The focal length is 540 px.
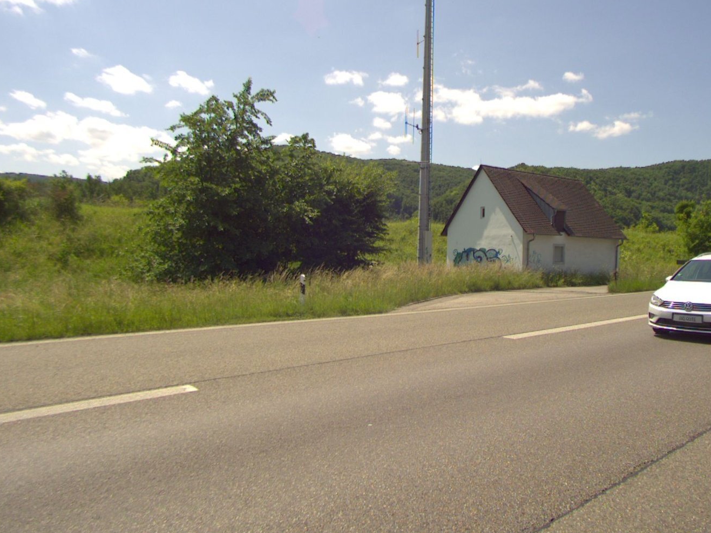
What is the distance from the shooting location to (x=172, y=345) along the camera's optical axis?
905 centimetres

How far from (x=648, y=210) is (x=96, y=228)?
55.7 metres

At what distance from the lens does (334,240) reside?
24701mm

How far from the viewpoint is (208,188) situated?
22391 millimetres

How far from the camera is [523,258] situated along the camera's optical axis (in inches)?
1215

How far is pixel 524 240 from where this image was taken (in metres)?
30.8

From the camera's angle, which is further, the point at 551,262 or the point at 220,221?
the point at 551,262

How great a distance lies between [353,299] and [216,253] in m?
10.5

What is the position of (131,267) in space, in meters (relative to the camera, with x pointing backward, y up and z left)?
(-21.18, -0.02, 8.62)

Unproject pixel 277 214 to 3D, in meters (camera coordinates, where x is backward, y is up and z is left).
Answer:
(-22.22, 2.06, 3.18)

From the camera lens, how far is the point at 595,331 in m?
10.2

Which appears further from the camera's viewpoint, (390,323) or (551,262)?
(551,262)

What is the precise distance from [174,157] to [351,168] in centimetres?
763

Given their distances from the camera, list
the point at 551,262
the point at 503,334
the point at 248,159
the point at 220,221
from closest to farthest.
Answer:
the point at 503,334 → the point at 220,221 → the point at 248,159 → the point at 551,262

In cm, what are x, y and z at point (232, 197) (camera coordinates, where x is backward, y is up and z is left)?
(-2199, 270, 495)

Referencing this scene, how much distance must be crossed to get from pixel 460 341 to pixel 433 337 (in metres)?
0.51

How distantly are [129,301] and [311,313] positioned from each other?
424 centimetres

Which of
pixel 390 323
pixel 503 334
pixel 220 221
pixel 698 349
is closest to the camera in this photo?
pixel 698 349

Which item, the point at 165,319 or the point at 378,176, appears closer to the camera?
the point at 165,319

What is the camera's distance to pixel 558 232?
3168 cm

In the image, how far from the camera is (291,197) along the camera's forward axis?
26.5 metres

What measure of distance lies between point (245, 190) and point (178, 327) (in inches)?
522

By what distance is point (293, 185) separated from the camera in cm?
2333
